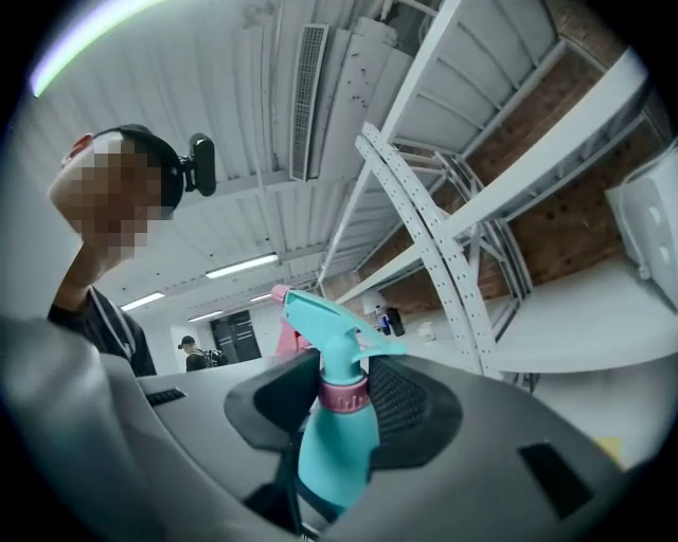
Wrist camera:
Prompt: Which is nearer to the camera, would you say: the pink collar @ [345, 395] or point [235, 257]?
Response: The pink collar @ [345, 395].

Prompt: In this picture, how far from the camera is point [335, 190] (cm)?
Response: Approximately 215.6 centimetres.

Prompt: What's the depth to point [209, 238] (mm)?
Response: Approximately 1977 millimetres.

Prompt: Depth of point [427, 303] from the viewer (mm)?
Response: Approximately 1376 millimetres.

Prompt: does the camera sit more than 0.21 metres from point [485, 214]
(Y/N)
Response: Y.

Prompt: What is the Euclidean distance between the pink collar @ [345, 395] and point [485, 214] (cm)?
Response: Approximately 44.1 centimetres.

